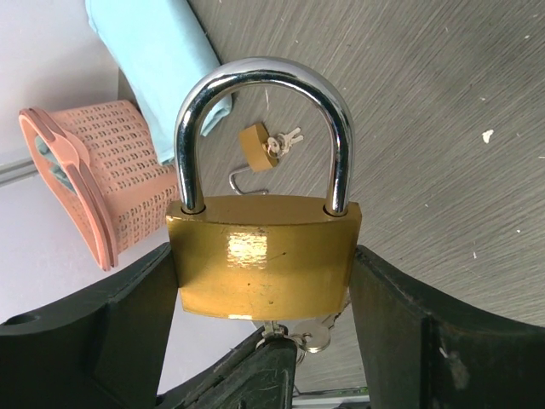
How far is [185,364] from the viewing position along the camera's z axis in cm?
72.3

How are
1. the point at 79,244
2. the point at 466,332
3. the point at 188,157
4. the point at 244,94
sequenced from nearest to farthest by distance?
the point at 466,332, the point at 188,157, the point at 244,94, the point at 79,244

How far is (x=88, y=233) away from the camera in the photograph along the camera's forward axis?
2.293 feet

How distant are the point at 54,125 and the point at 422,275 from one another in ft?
1.932

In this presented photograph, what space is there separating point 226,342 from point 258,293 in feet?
2.266

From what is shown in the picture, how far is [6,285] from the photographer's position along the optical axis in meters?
0.672

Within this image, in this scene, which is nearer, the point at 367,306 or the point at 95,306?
the point at 95,306

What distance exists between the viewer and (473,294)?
33.4 cm

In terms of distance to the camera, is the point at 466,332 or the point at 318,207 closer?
the point at 466,332

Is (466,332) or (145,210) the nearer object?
(466,332)

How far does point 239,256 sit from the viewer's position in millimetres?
129

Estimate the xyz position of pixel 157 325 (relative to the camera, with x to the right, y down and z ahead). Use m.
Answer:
(-0.037, 0.038, 0.116)

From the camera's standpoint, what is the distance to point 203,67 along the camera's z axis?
1.462 ft

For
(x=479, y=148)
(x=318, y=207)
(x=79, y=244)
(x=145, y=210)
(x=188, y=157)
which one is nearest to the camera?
(x=188, y=157)

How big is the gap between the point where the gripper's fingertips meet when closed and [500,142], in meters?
0.215

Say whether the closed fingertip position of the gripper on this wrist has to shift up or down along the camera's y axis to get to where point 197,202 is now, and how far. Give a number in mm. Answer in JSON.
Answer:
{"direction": "up", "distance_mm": 21}

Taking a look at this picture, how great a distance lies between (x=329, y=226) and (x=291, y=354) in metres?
0.074

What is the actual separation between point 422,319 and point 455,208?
0.873 ft

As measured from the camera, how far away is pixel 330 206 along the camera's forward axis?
12.7 centimetres

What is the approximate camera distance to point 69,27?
1.924ft

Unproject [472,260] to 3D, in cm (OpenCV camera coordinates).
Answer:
(17.5, 4.9, 32.1)

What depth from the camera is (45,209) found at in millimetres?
759

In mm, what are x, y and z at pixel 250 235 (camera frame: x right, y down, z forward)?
(-7, 10, 123)

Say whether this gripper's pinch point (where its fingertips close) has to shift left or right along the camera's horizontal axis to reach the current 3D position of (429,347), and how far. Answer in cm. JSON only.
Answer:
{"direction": "right", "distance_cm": 3.6}

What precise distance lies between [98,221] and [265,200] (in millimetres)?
477

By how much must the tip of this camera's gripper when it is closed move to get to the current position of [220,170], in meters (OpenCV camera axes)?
(-0.076, -0.072, 0.424)

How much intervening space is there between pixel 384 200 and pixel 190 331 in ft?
1.801
